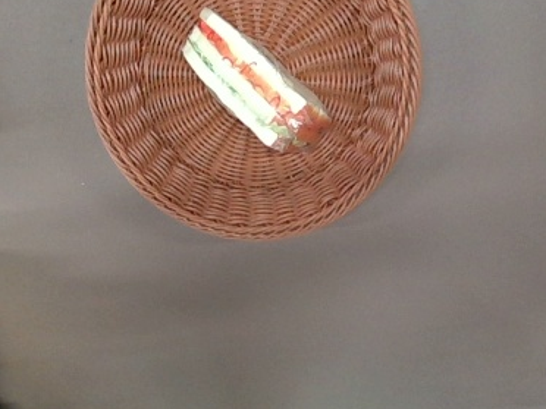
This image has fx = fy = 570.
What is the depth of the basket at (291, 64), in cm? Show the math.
Physical span ≈ 28.7 cm
Edge pixels: (87, 64), (420, 64)
Span in pixels = 420 − 87 = 333 px
Distance from the camera = focal length × physical span / span in pixels = 570 × 28.7 / 333 = 49.1 cm
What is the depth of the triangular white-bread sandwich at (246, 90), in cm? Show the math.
Physical span ≈ 5.3 cm
Edge pixels: (229, 111), (273, 60)
Span in pixels = √((273 − 229)² + (111 − 60)²) = 67 px
Distance from the camera = focal length × physical span / span in pixels = 570 × 5.3 / 67 = 45.1 cm
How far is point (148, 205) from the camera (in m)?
0.59
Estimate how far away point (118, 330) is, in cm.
64.8
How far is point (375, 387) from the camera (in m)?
0.67
